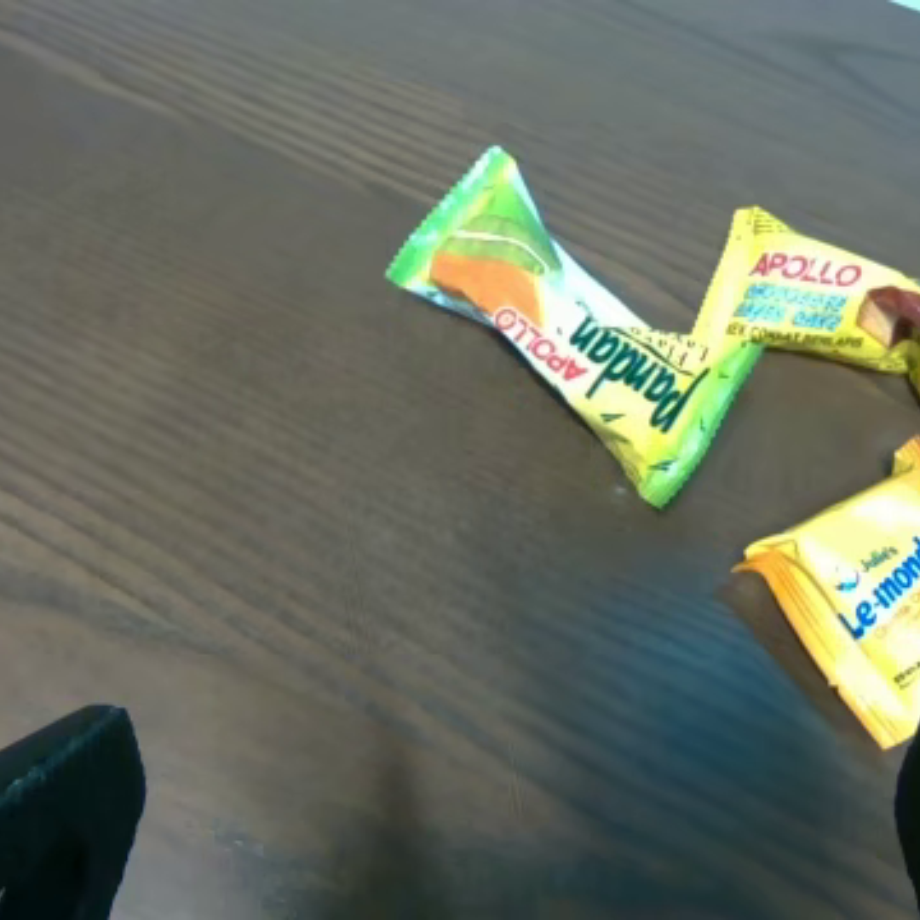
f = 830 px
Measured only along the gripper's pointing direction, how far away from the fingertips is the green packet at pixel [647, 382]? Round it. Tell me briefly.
Still 16 centimeters.

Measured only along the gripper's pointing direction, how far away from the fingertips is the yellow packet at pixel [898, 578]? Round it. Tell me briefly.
Still 11 centimeters.

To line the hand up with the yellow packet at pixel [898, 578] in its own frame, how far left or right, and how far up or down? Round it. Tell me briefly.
Shift 10 centimeters right and 5 centimeters down.

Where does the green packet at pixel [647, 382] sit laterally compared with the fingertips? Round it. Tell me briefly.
About 4 centimeters right.

